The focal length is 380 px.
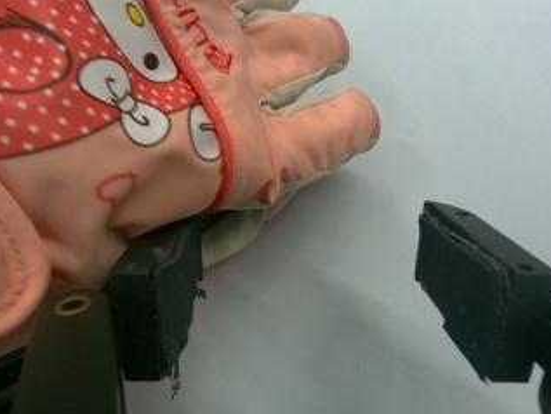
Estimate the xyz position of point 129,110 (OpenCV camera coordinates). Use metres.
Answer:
(-0.028, -0.018, 0.071)

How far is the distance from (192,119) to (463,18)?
0.220 m

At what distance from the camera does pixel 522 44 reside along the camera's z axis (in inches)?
8.24

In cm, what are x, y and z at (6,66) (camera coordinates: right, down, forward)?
(-5.3, -2.7, 7.4)

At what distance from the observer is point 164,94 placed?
7.6cm

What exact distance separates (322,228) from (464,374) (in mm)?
70

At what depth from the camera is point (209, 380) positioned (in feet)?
0.411

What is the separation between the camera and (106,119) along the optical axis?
6.9cm

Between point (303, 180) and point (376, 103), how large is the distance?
0.361ft

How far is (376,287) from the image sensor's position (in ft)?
0.455

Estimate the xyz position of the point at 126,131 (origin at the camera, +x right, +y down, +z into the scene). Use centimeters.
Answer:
(-2.8, -1.4, 7.1)

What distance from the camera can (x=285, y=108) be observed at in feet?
0.331

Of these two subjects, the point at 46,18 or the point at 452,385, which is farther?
the point at 452,385

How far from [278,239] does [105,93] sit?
95 millimetres

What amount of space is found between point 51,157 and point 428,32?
8.75 inches

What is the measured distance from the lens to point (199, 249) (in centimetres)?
9.4

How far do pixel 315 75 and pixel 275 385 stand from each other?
100 millimetres

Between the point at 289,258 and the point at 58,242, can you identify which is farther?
the point at 289,258

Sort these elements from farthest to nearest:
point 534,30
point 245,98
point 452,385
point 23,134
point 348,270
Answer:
point 534,30 → point 348,270 → point 452,385 → point 245,98 → point 23,134

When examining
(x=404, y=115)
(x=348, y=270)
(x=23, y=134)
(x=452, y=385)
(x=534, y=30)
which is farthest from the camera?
(x=534, y=30)

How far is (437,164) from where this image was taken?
167 millimetres

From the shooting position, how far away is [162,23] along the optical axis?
2.99 inches

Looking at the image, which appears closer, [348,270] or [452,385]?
[452,385]
